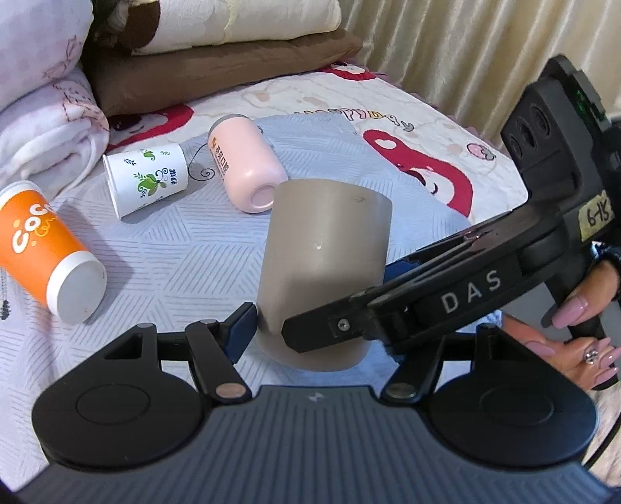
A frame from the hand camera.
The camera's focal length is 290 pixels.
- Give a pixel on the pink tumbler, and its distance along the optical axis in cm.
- (x=244, y=166), 25.0 centimeters
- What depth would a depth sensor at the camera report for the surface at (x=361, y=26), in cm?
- 94.5 centimeters
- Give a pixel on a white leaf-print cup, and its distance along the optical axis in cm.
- (x=145, y=178), 22.6 centimeters
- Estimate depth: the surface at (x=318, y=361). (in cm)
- 12.8 centimeters
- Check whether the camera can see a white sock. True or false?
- False
